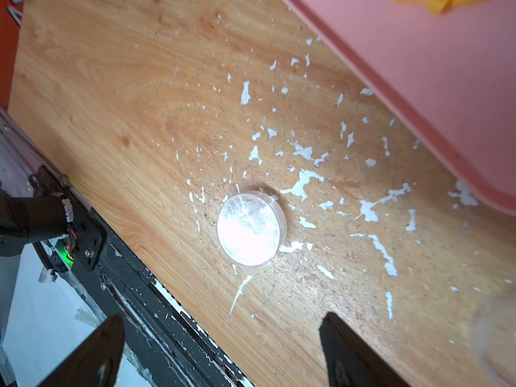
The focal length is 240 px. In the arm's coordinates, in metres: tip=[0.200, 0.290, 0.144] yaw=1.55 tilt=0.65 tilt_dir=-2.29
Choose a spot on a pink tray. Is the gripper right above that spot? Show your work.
Pink tray: at (469, 71)
Spot straight below the gripper: (300, 244)
Error right in the image ≈ 0.101 m
Error up in the image ≈ 0.118 m
Image right, in the arm's axes = (cos(yaw), sin(yaw)) = (cos(1.55), sin(1.55)) = (0.021, 1.000)
Image up, in the arm's axes = (-sin(yaw), cos(yaw)) = (-1.000, 0.021)
Move = error right · image right + error up · image up = 0.101 · (0.021, 1.000) + 0.118 · (-1.000, 0.021) = (-0.116, 0.103) m
New position = tip + move = (0.200, 0.290) + (-0.116, 0.103) = (0.084, 0.393) m
Distance to move = √((-0.116)² + 0.103²) = 0.155 m
Lined up (within 0.02 m)? 0.155 ≥ 0.02, so no
